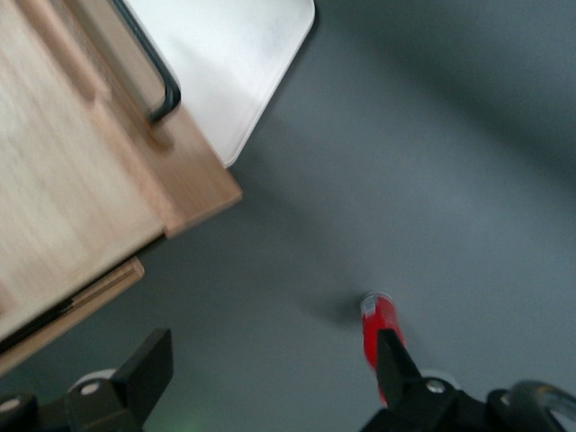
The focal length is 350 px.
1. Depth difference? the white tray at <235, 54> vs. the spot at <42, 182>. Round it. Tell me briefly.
Approximately 0.14 m.
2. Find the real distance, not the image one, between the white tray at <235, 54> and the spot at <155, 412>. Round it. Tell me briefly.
I'd say 0.64 m.
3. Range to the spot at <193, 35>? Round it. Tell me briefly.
Roughly 0.48 m.
